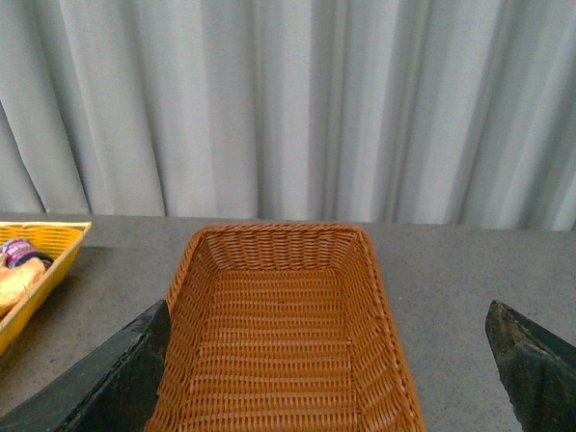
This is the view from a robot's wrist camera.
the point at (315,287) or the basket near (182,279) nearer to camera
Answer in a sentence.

Between the point at (315,287) and the basket near (182,279), the one more in the foreground is the basket near (182,279).

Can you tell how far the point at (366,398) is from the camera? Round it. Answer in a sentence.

The camera is separated from the point at (366,398) by 36 cm.

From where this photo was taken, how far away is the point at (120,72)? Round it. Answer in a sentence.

Looking through the camera, the point at (120,72) is about 57 cm away.

